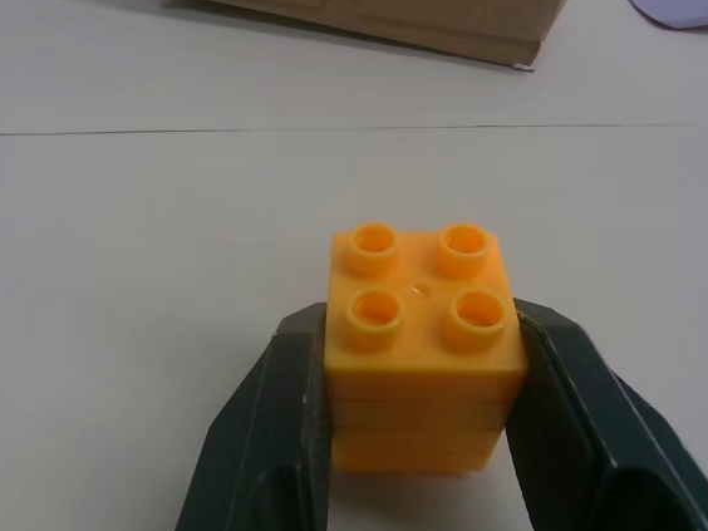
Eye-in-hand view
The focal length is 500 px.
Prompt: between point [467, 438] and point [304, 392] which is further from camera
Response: point [467, 438]

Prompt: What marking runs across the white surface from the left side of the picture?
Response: A thin dark line

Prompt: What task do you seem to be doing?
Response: Gripping an orange toy block

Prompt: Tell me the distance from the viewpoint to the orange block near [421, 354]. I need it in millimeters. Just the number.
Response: 74

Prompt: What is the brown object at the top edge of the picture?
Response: A cardboard box

